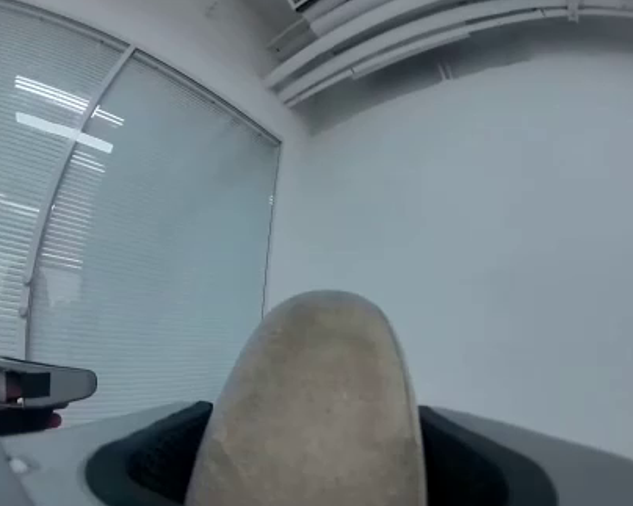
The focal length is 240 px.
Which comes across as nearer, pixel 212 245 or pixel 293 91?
pixel 212 245

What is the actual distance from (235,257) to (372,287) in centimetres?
72.9

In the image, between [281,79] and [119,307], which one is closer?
[119,307]

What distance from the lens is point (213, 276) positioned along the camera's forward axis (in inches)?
42.63

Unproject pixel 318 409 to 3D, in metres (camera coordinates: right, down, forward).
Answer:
(0.001, 0.053, 0.070)

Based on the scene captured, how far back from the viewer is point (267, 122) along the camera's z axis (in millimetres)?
1465

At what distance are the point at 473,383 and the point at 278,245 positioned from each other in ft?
4.06

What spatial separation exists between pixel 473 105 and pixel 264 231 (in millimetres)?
1383

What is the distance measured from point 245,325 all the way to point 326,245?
2.213 ft

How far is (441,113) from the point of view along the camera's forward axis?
1.21 m

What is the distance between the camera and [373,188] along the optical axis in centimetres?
136.0

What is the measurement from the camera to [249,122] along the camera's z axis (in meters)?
1.36

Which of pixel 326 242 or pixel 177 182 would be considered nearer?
pixel 177 182

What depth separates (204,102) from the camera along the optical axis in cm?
113.3

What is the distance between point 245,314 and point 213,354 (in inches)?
10.61

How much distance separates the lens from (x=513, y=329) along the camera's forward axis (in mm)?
772

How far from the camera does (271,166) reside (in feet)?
4.88

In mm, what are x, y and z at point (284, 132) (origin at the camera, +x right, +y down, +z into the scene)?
(-218, -844, 1590)

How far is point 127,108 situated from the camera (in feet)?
2.67

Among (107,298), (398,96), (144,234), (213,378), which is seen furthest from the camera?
(398,96)

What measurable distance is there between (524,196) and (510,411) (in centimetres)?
91.7

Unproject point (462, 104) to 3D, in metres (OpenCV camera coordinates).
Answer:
(0.811, -0.859, 1.136)

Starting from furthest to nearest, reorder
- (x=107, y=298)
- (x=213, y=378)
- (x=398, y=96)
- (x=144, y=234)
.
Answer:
(x=398, y=96) → (x=213, y=378) → (x=144, y=234) → (x=107, y=298)
